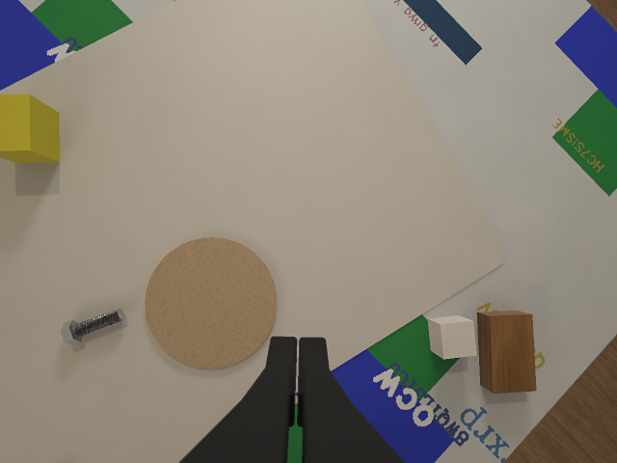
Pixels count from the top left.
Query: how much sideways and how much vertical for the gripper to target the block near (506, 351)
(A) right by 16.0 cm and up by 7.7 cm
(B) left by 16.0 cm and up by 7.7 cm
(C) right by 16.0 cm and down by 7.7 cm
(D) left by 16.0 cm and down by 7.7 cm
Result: C
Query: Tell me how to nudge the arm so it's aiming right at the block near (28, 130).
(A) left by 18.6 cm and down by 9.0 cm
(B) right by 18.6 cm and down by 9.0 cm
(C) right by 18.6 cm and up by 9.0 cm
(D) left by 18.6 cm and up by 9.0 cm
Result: D
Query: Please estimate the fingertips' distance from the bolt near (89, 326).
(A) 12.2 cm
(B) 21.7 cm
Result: B
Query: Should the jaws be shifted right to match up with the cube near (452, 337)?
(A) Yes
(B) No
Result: A
